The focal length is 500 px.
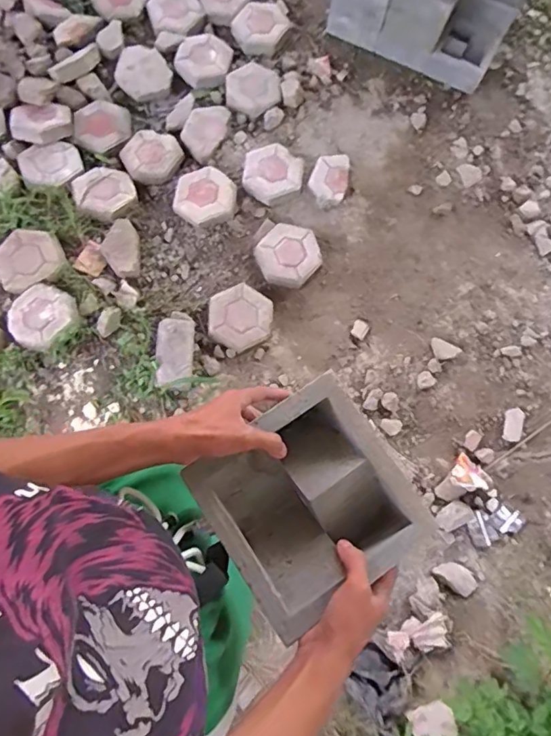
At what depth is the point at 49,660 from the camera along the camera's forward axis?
9.32 inches

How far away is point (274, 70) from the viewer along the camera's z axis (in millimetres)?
1757

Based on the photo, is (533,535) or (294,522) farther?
(533,535)

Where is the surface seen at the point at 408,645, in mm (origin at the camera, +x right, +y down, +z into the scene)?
(327, 683, 1319)

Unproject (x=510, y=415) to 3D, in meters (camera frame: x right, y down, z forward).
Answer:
(0.717, 0.139, 1.597)

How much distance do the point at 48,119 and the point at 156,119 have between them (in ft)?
1.183

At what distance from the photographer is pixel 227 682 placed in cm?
53.5

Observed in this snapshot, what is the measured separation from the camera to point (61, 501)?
0.352 meters

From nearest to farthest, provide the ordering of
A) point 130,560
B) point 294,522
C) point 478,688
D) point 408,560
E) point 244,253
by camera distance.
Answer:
point 130,560, point 294,522, point 478,688, point 408,560, point 244,253

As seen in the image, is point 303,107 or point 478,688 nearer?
point 478,688

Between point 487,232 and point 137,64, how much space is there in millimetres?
1348

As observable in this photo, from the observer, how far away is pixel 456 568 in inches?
57.36

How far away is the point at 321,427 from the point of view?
0.594m

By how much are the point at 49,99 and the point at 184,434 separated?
5.405ft

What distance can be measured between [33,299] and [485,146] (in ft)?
5.276

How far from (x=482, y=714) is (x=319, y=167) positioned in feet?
5.063

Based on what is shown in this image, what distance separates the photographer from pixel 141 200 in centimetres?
163.1

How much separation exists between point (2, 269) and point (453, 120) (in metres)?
1.609

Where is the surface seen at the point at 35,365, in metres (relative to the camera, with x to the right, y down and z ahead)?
(-0.706, -0.009, 1.451)

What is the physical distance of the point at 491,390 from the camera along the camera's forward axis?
161.6 centimetres

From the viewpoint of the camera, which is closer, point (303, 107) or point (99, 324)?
point (99, 324)

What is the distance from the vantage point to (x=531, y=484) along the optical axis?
154.9 centimetres

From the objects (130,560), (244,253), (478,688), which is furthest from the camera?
(244,253)
